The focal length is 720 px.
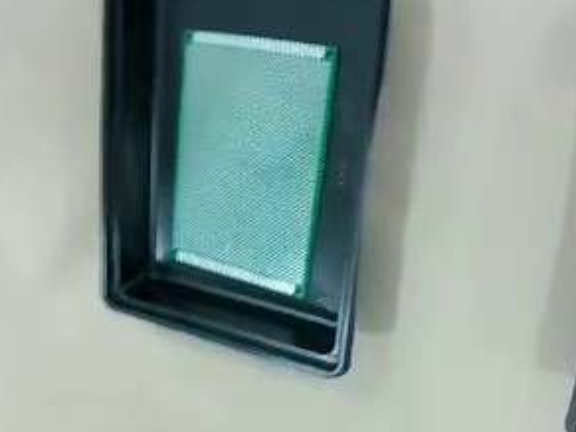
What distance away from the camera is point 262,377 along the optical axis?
1.191 feet

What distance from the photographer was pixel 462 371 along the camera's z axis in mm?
313

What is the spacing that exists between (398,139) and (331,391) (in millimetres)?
130

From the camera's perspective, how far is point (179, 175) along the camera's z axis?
1.177 feet

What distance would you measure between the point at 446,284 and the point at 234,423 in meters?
0.148

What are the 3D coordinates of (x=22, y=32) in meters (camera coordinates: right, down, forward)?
(-0.153, -0.111, 0.388)

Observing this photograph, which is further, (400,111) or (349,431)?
(349,431)

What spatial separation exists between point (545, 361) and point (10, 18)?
13.58 inches

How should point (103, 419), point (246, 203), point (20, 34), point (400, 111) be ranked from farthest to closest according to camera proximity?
point (103, 419) → point (20, 34) → point (246, 203) → point (400, 111)

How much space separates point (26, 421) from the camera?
1.521ft

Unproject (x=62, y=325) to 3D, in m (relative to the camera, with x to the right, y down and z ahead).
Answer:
(-0.141, 0.067, 0.424)

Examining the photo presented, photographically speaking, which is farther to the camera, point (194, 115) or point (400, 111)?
point (194, 115)

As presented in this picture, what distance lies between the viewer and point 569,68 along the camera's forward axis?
0.873ft

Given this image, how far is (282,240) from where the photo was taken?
34.0 centimetres

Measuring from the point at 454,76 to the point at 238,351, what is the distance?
161 millimetres

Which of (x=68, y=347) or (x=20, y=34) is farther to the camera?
(x=68, y=347)

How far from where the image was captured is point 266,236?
343 millimetres

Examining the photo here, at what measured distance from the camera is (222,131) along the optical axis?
1.123 ft

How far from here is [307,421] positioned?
356 mm

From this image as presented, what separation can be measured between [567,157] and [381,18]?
0.305 ft

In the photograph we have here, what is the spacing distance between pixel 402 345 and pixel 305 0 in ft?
0.535

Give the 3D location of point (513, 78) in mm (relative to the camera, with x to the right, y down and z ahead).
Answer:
(92, -57, 278)

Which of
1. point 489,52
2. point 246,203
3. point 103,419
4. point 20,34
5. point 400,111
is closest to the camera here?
point 489,52
